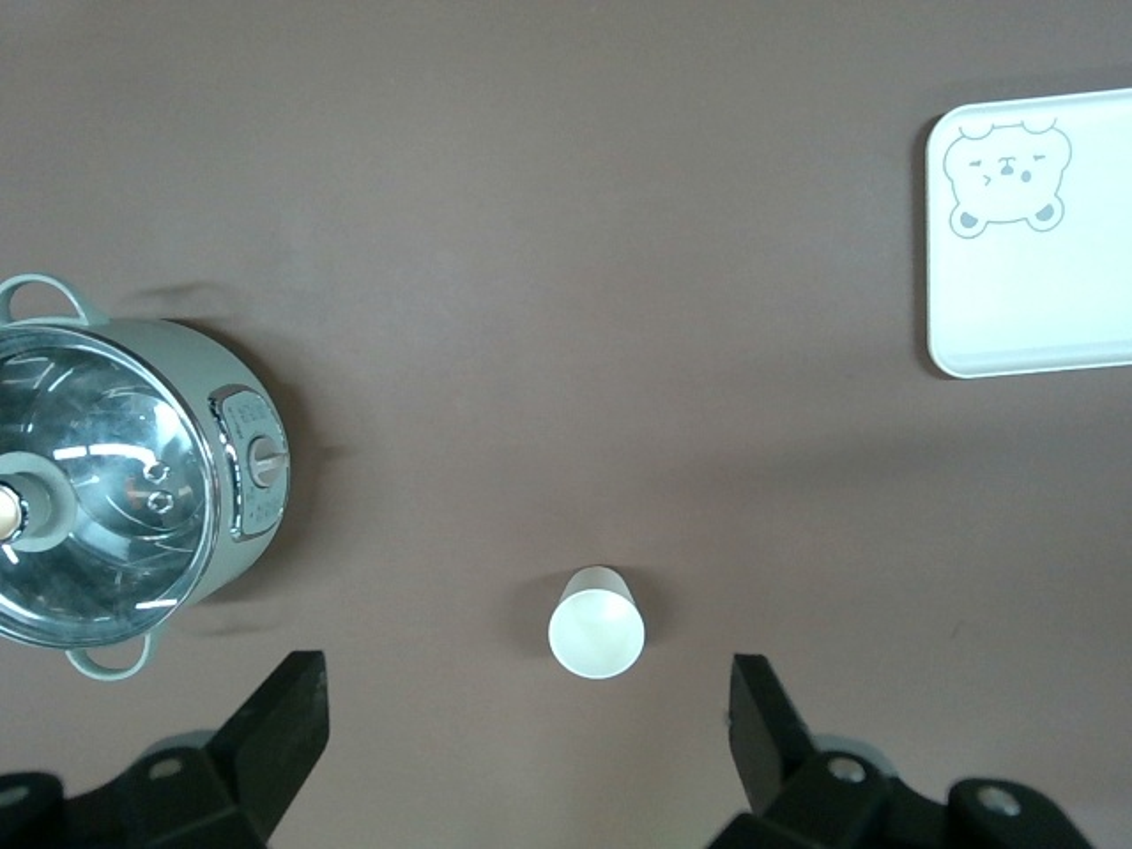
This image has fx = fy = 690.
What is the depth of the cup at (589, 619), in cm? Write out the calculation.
Actual size ~ 7.6 cm
Opposite edges: (557, 603), (642, 646)
Size in the image = sqrt((642 - 557)**2 + (646 - 603)**2) = 95 px
Distance = focal length * actual size / size in the image = 690 * 7.6 / 95 = 55.2 cm
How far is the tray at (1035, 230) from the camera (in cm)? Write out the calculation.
Actual size ~ 22.3 cm
Opposite edges: (1028, 99), (1028, 374)
Size in the image = 374 - 99 = 275 px
Distance = focal length * actual size / size in the image = 690 * 22.3 / 275 = 56.0 cm
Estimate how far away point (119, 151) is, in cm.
58.6
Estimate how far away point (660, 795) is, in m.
0.661
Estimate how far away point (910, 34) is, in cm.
55.2
